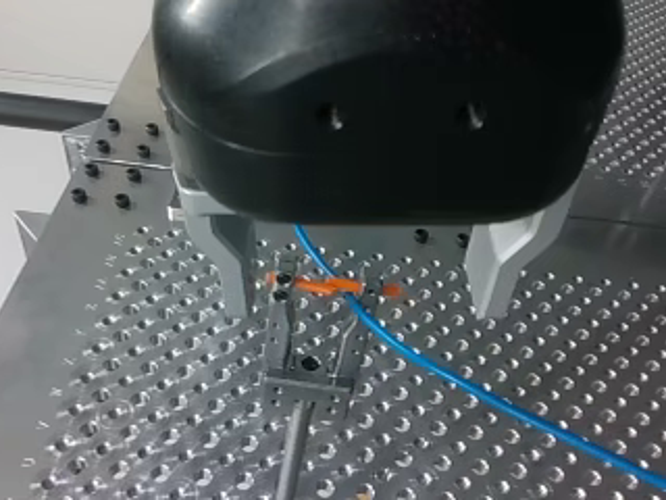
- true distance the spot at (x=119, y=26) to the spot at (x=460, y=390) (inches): 63.7
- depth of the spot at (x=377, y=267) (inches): 16.8
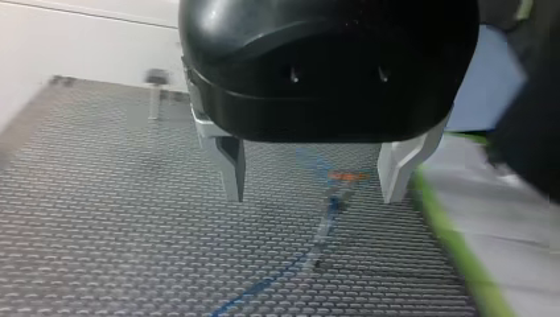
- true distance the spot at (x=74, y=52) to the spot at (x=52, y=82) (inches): 19.9
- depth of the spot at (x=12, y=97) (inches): 54.7
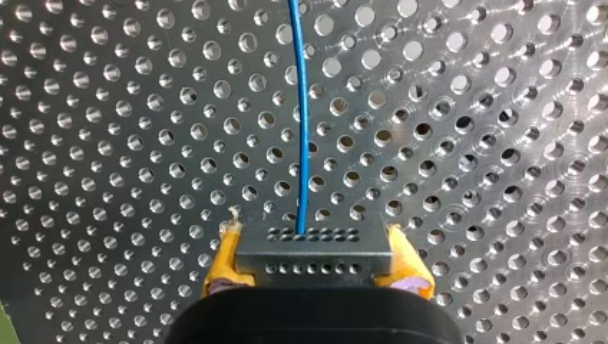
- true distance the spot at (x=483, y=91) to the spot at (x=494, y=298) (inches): 4.7
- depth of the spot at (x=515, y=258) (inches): 9.5
